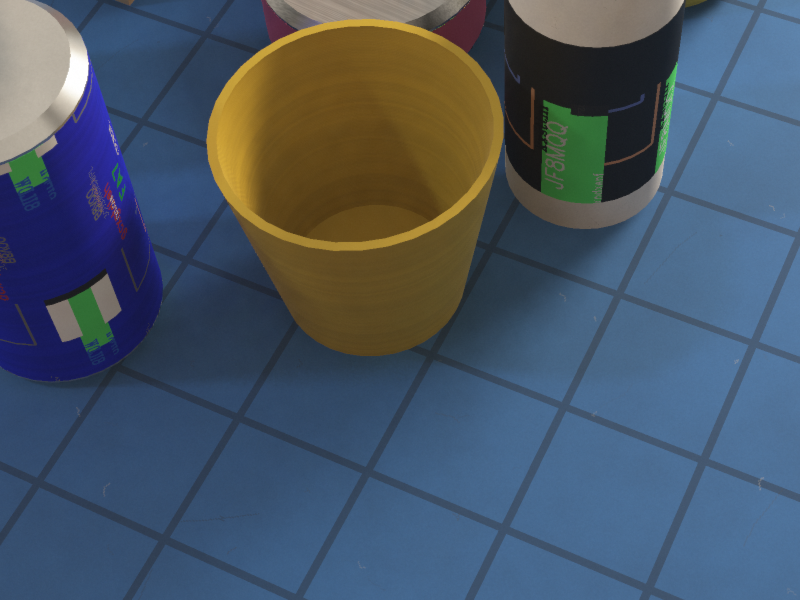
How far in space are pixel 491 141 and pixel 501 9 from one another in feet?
0.490

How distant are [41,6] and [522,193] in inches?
7.14

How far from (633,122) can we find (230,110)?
129 millimetres

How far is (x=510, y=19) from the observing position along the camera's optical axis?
0.483m

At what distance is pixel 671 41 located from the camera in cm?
48.1

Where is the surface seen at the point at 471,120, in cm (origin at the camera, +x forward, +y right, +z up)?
(49.2, 2.3, 5.7)

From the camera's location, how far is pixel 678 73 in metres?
0.580

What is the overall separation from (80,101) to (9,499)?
0.461 feet

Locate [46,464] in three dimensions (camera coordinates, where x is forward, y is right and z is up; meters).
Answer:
(0.506, -0.115, -0.053)

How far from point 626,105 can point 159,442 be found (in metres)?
0.185

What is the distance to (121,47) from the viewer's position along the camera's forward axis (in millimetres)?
604

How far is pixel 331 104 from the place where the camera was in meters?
0.515

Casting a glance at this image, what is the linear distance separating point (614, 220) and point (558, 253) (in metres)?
0.023

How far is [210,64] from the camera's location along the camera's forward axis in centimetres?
59.7

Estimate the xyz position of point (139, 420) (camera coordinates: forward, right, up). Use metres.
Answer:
(0.513, -0.086, -0.040)

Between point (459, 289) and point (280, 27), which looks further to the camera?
point (280, 27)

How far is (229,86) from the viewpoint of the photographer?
483 millimetres

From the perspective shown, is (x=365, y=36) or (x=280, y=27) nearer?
(x=365, y=36)

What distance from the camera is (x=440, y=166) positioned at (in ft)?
1.715

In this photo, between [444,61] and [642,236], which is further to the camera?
[642,236]

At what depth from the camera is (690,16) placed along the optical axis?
0.596 m
